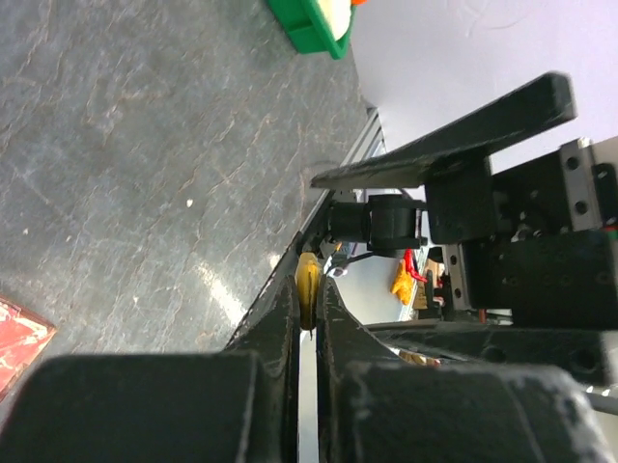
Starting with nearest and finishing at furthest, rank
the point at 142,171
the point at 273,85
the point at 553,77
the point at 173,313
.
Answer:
the point at 553,77 < the point at 142,171 < the point at 173,313 < the point at 273,85

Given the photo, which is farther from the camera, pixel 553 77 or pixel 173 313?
pixel 173 313

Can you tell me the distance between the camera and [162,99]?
321 mm

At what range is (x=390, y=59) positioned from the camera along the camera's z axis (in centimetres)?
68.8

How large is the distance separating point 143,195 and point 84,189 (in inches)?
1.90

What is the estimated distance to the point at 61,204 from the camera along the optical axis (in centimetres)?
25.3

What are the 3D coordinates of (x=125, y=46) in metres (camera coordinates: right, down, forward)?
(-0.145, -0.142, 0.287)

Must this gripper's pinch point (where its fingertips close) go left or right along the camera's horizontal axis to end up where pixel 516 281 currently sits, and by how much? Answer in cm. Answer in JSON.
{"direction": "right", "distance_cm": 10.0}

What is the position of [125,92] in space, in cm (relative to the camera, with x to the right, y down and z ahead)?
(-14.7, -10.8, 29.0)

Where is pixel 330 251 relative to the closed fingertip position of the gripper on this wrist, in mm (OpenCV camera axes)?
(27, 10, 450)

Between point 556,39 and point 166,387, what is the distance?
73.4cm

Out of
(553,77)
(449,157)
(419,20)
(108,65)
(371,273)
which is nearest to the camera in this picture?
(553,77)

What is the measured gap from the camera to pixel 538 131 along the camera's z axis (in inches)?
6.44

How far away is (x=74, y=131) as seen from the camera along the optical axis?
0.26 meters

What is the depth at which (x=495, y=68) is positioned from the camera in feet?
2.10

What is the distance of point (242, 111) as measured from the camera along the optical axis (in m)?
0.41

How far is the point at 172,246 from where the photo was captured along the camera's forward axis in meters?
0.34

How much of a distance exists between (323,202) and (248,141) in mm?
194

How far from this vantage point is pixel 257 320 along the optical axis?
0.10 m

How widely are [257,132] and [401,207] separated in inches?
8.42

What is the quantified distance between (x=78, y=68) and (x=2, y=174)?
0.293 feet

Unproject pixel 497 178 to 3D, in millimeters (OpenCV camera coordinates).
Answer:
(100, -29, 207)

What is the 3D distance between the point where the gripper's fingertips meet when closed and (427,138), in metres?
0.10

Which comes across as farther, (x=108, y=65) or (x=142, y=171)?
(x=142, y=171)

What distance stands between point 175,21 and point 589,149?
1.073 ft

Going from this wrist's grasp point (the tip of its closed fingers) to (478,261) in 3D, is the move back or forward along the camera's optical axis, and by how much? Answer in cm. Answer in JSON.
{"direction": "forward", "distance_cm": 6.4}
